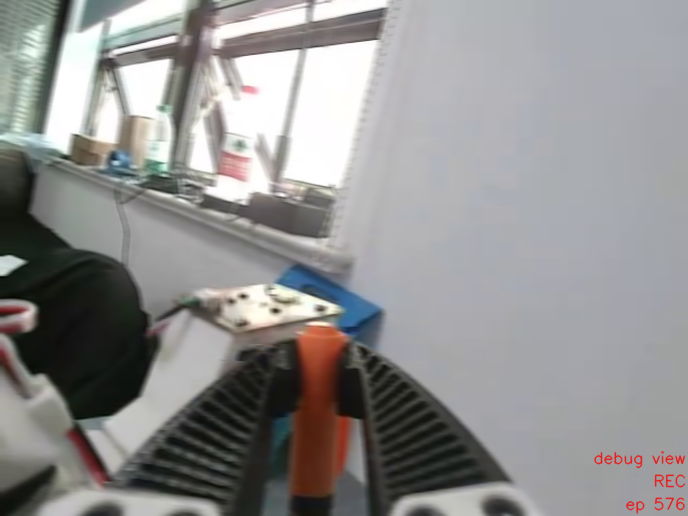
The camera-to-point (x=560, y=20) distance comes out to 485 mm.
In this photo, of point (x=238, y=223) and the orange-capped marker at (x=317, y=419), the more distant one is point (x=238, y=223).
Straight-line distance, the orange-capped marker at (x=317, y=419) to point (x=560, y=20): 501 mm.
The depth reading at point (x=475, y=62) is 543 mm.
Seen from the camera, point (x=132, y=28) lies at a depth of 2035 mm.
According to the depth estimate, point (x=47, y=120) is 2369 mm from the camera.
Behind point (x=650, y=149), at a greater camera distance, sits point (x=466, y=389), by 97 mm.
